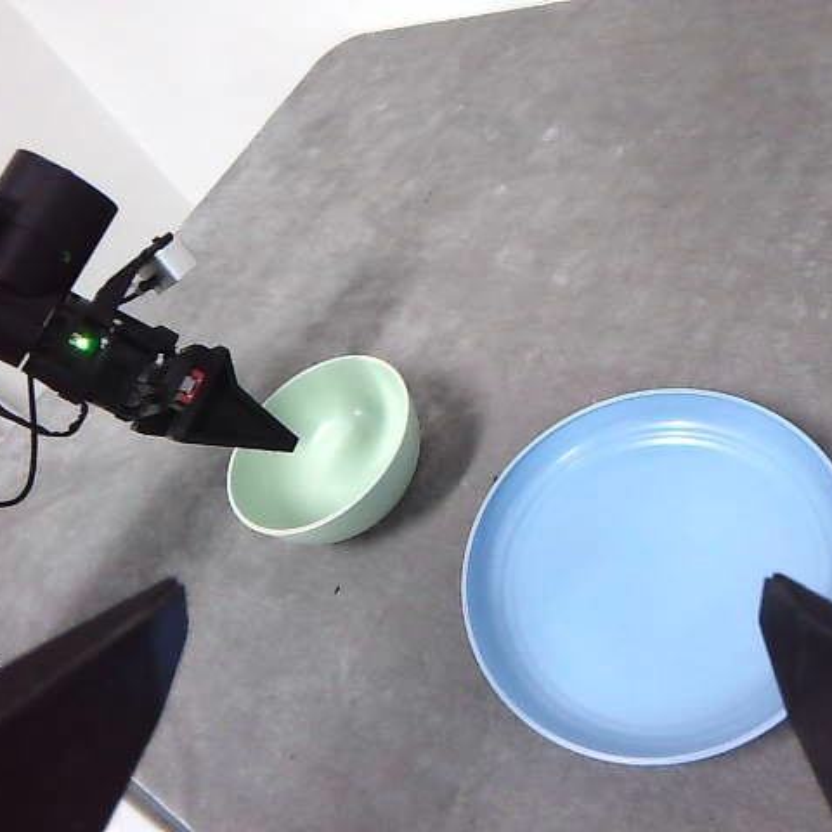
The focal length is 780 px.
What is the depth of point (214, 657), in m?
0.497
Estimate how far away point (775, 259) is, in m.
0.488
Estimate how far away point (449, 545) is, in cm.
46.8
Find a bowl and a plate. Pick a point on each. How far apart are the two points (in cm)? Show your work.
Bowl: pixel (330, 451), depth ~ 54.7 cm
Plate: pixel (668, 572), depth ~ 40.2 cm
Gap across the image ~ 20.8 cm
Depth gap = 54.7 - 40.2 = 14.5 cm
Distance = sqrt(gap across the image**2 + depth gap**2) = sqrt(20.8**2 + 14.5**2) = 25.4 cm
